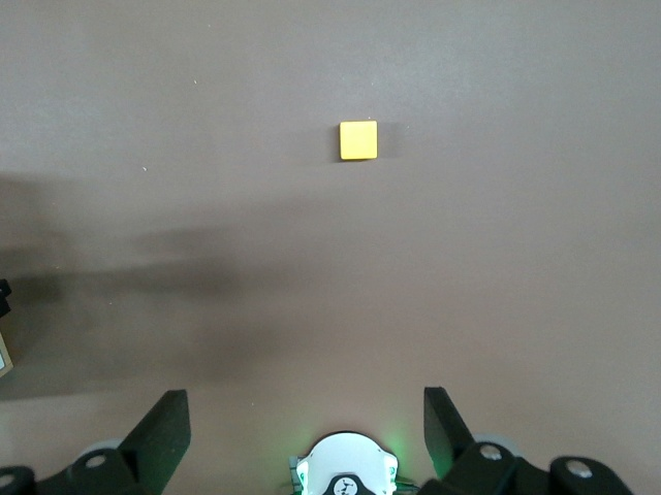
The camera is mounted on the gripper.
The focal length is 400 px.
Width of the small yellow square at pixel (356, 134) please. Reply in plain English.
I'd say 0.052 m.
